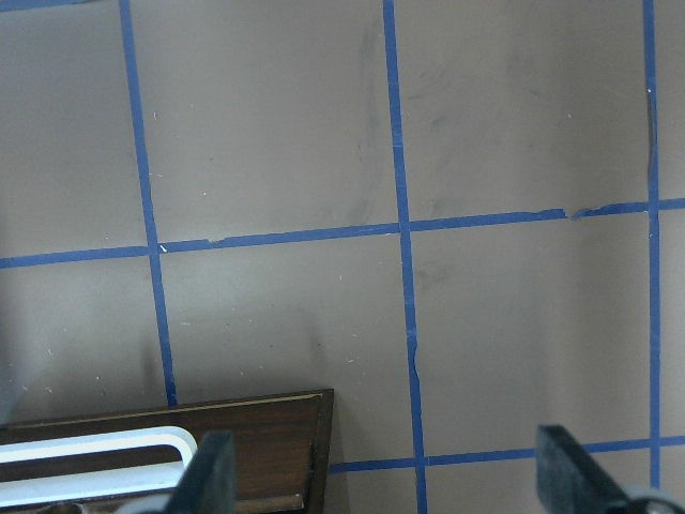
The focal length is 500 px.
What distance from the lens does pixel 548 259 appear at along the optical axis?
0.48 meters

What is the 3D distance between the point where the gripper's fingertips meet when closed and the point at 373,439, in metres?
0.37

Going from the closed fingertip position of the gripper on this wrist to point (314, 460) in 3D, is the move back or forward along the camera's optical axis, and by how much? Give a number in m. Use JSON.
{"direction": "forward", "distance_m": 0.220}

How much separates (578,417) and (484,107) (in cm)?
32.1

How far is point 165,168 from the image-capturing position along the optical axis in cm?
47.5

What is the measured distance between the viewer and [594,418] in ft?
1.64

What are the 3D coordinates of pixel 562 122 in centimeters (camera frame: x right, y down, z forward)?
(20.6, -12.9, 46.7)

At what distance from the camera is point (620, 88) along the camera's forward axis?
0.46 metres

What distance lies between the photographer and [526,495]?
51.0 centimetres

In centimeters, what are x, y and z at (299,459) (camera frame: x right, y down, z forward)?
(-3.4, 15.1, 37.3)

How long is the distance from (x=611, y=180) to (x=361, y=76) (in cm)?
25.8

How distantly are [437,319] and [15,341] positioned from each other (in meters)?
0.42

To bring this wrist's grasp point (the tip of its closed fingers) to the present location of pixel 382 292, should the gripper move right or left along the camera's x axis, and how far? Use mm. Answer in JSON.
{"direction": "right", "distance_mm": 26}

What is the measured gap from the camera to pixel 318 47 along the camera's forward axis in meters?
0.46

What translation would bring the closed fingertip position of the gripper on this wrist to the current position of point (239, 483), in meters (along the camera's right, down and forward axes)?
(-0.087, 0.103, 0.196)

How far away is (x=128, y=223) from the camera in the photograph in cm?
48.1

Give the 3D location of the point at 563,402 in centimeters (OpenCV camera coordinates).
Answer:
(22.1, 14.4, 49.9)

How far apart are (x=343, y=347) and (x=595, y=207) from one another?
0.916 ft

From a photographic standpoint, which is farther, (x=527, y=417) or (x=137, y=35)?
(x=527, y=417)

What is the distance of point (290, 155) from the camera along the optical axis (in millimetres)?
473

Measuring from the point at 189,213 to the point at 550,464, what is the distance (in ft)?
1.36

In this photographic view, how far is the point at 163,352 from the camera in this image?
49.6 centimetres

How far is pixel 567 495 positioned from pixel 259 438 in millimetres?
331

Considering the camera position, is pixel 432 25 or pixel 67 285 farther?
pixel 67 285
